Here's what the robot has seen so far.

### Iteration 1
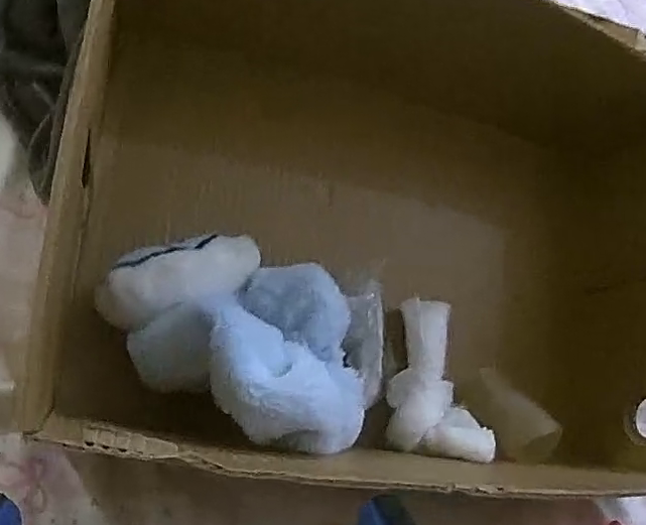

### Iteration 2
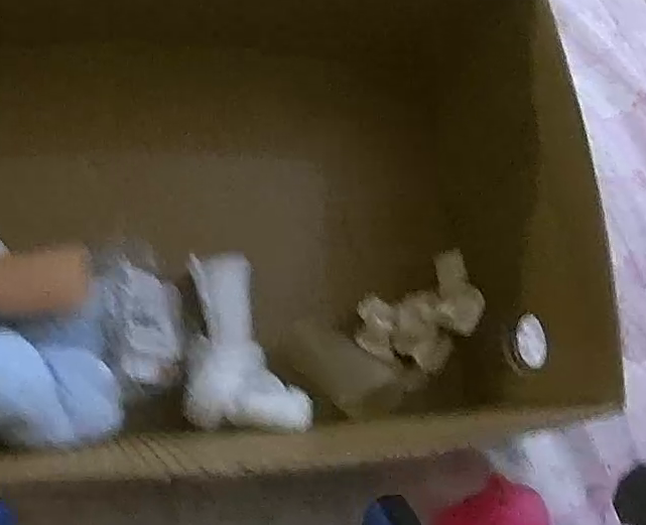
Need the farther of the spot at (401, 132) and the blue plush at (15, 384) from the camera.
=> the spot at (401, 132)
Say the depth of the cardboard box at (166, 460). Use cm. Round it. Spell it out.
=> fifteen centimetres
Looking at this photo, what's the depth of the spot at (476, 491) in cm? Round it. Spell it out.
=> twenty-four centimetres
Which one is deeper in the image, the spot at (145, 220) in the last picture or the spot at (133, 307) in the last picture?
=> the spot at (145, 220) in the last picture
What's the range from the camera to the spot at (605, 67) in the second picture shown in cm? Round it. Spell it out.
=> forty-nine centimetres
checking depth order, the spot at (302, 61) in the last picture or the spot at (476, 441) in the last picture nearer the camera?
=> the spot at (476, 441) in the last picture
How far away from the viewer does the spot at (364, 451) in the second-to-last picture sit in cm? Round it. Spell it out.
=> twenty-two centimetres
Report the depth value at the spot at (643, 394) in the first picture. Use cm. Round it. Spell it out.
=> twenty-eight centimetres
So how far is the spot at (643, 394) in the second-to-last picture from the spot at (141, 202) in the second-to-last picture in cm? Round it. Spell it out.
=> twenty-six centimetres
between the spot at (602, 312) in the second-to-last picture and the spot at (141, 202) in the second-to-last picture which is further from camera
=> the spot at (602, 312) in the second-to-last picture
